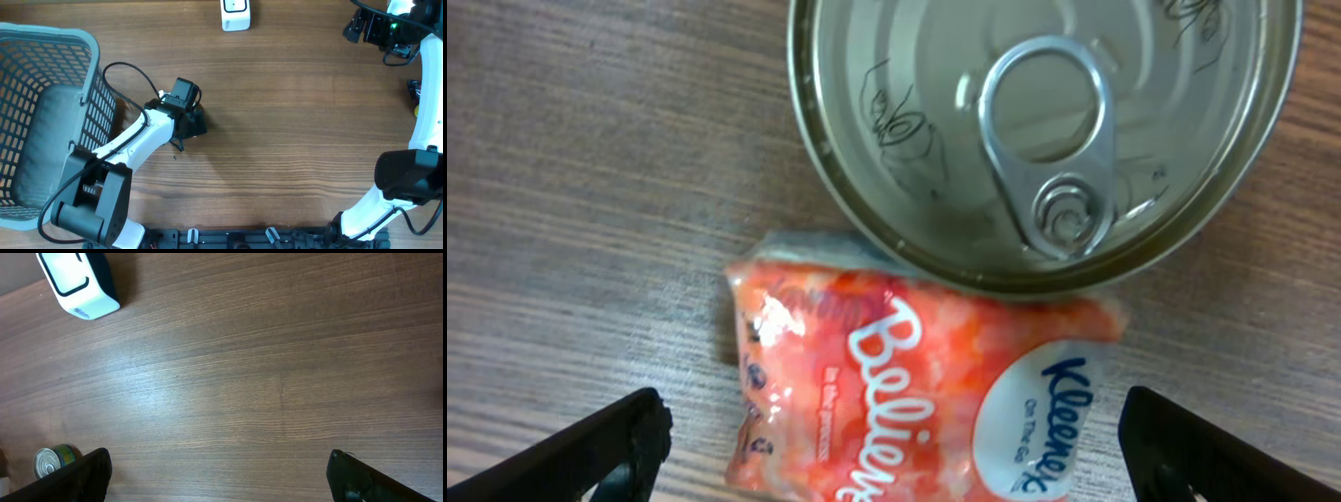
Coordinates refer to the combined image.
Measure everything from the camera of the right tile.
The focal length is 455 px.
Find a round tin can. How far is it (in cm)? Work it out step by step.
Pixel: (1041, 133)
Endpoints: (808, 149), (1259, 149)
Size in pixels = 1259 - 808 = 451 px
Actual size: about 7.1 cm
Depth = focal length * actual size / size in pixels = 455 * 7.1 / 451 = 7.2 cm
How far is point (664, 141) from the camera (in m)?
0.10
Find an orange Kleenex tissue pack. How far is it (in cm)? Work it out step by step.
Pixel: (922, 384)
Endpoints: (739, 369), (1098, 369)
Size in pixels = 1098 - 739 = 359 px
Actual size: about 6.2 cm
Depth = focal length * actual size / size in pixels = 455 * 6.2 / 359 = 7.9 cm
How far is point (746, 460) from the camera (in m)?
0.09
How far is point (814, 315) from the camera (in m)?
0.07
